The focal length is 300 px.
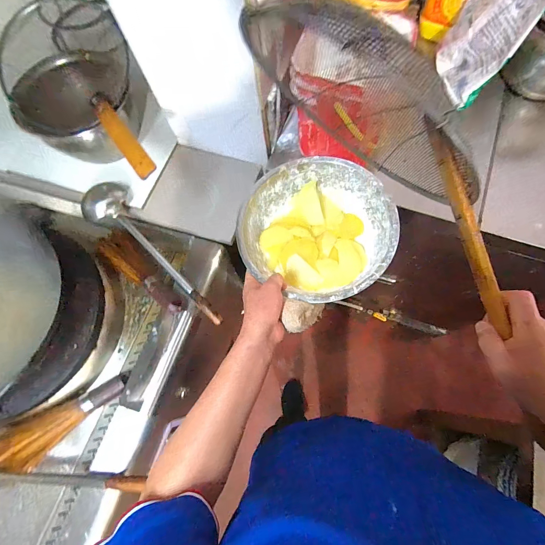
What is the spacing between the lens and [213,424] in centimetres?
36.6

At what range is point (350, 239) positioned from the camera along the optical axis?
54.5 cm

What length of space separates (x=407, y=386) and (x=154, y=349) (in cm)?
132.2

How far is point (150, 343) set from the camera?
0.701 m

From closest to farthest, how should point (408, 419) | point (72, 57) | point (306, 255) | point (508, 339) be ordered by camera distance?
point (508, 339), point (306, 255), point (72, 57), point (408, 419)

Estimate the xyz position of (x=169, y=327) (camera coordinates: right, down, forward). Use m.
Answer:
(-0.237, 0.131, 0.704)

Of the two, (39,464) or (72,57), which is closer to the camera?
(39,464)

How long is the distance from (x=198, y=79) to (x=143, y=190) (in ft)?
0.978

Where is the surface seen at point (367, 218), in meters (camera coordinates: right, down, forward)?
(0.180, -0.100, 0.557)

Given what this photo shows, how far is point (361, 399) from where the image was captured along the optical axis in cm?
146.9

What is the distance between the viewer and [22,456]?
65.6 cm

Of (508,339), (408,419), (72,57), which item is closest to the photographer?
(508,339)

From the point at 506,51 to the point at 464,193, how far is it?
0.581m

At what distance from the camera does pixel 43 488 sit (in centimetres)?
65.3

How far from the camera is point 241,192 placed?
31.37 inches

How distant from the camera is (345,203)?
0.570 metres

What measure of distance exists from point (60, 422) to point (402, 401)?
4.734 feet

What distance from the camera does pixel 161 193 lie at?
0.818m

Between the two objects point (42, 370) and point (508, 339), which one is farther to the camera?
point (42, 370)

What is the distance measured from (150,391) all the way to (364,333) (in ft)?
3.756

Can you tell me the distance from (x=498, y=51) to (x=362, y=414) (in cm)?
142.6

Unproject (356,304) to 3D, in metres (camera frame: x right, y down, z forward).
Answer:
(0.395, 0.154, 1.345)

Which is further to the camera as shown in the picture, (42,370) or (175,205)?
(175,205)
